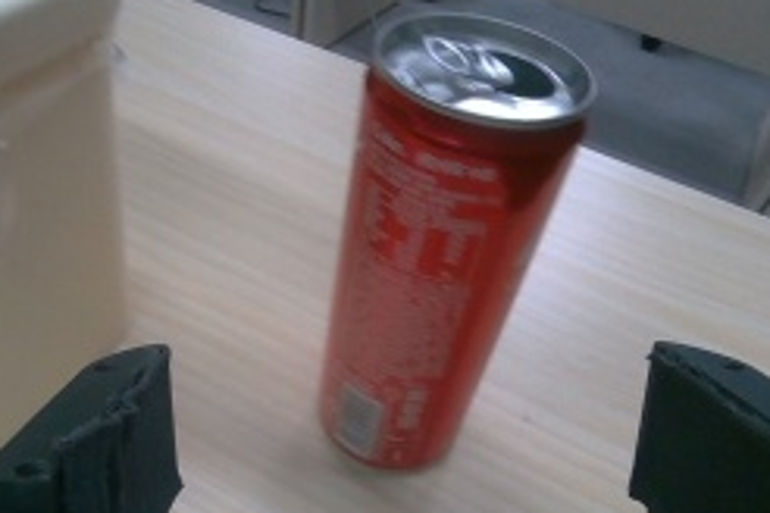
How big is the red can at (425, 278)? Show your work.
True size ≈ 14.9 cm
Edges: (375, 465), (497, 19)
Size in the image = sqrt((497 - 375)^2 + (465 - 19)^2) = 462 px
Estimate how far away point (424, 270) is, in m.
0.18
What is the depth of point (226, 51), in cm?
46.3
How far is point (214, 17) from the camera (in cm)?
49.3
